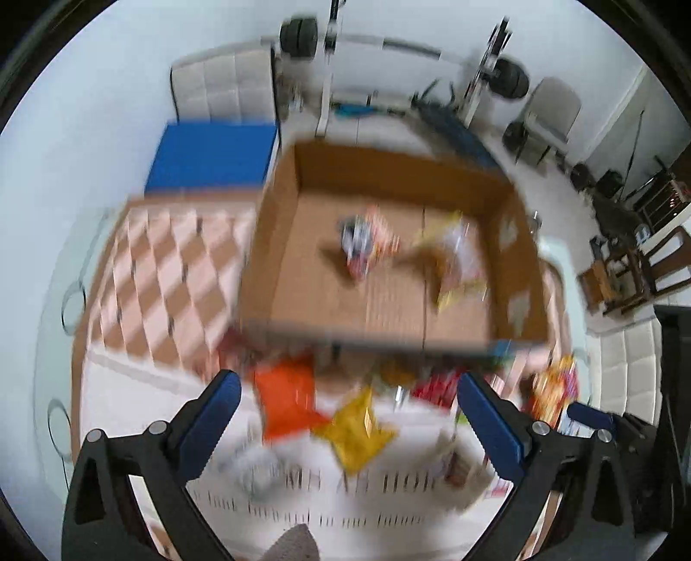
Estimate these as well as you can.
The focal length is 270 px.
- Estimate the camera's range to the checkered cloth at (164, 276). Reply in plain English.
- Measured from the camera, the checkered cloth at (164, 276) is 33.2 centimeters away.
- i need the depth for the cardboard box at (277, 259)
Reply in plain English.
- The estimated depth of the cardboard box at (277, 259) from the camera is 31.9 centimeters.
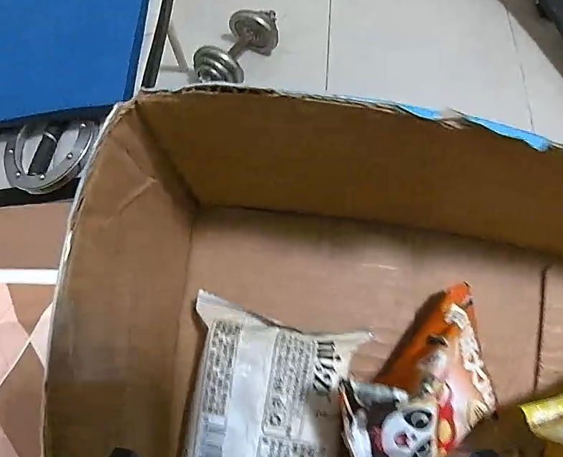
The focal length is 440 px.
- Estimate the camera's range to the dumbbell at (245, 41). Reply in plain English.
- Measured from the camera, the dumbbell at (245, 41) is 108.4 centimeters away.
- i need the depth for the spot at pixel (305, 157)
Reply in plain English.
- The estimated depth of the spot at pixel (305, 157) from the camera is 16.0 centimeters.
